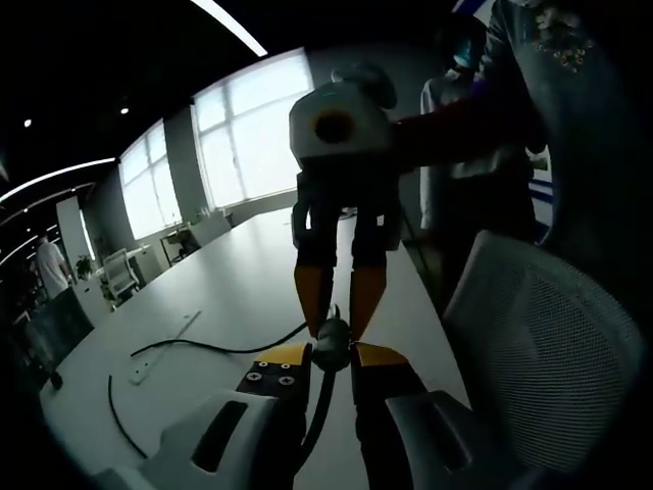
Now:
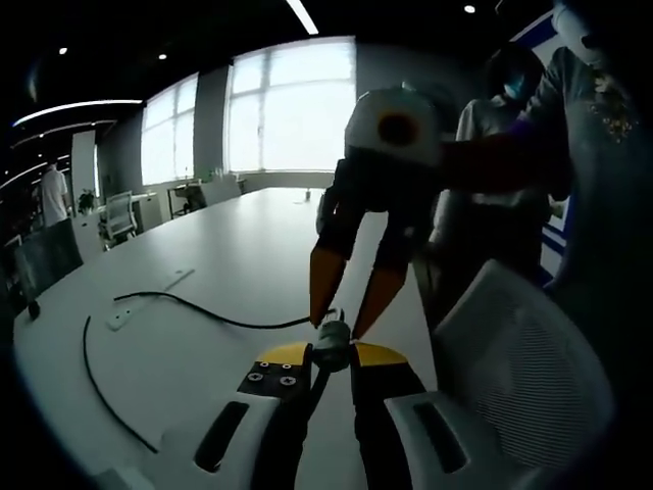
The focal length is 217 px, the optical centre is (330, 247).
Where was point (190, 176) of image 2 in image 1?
[178, 221]
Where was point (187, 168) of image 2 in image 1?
[174, 214]
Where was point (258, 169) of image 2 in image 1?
[242, 200]
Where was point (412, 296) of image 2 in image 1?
[415, 285]
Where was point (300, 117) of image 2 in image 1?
[271, 139]
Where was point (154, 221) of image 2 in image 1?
[154, 272]
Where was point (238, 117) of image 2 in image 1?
[211, 153]
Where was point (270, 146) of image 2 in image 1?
[249, 174]
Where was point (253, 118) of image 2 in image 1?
[226, 151]
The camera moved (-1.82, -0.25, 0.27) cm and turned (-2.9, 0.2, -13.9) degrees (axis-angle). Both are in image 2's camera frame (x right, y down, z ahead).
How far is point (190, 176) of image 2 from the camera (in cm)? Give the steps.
In image 1: (178, 221)
Lens distortion: too large to triangulate
Depth ≈ 296.8 cm
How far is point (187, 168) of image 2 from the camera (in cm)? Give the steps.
In image 1: (174, 214)
Lens distortion: too large to triangulate
Depth ≈ 294.0 cm
